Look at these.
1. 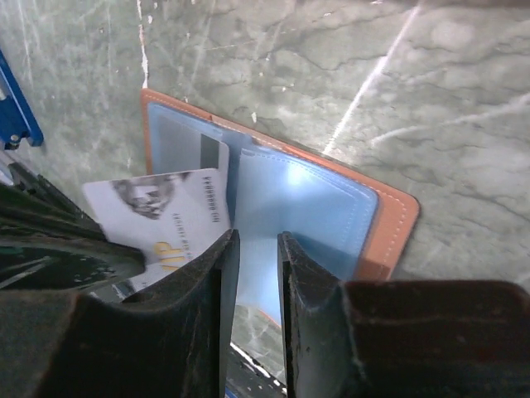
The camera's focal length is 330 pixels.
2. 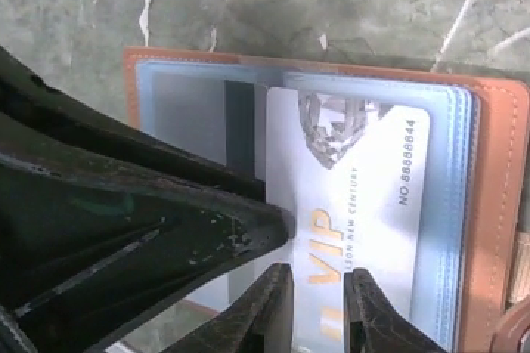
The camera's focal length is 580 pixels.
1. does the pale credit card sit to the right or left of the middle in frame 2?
right
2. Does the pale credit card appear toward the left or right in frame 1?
left
